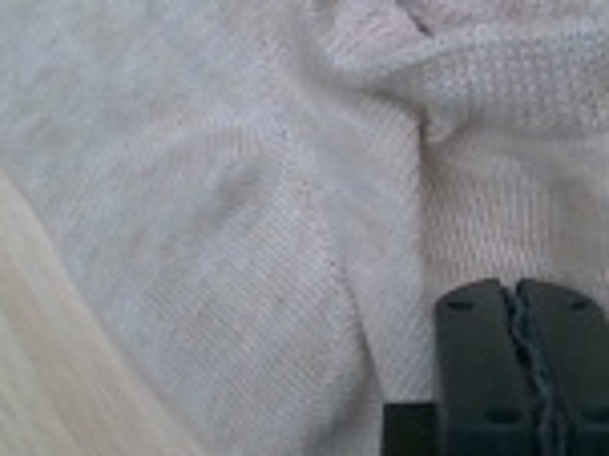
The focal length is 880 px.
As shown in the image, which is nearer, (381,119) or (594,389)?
(594,389)

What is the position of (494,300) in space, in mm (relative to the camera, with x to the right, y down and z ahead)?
(19, 7, 84)

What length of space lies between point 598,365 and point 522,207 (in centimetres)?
3.2

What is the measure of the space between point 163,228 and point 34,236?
0.02 meters

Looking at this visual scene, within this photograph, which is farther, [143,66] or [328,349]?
[143,66]

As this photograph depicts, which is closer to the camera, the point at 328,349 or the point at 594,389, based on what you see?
the point at 594,389

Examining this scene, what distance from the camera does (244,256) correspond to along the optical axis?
4.68 inches

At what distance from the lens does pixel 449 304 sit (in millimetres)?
84

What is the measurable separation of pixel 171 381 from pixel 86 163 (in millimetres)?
33

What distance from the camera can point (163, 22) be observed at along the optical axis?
127 mm

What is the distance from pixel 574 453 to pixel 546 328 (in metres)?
0.02

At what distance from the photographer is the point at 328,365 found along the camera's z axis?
0.10m

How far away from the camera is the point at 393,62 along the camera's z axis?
10.0cm

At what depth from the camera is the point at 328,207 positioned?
10.8 centimetres

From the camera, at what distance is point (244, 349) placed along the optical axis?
0.12 meters

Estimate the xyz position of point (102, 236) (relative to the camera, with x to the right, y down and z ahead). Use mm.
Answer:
(-27, 1, 127)

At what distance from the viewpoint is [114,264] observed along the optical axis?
126mm
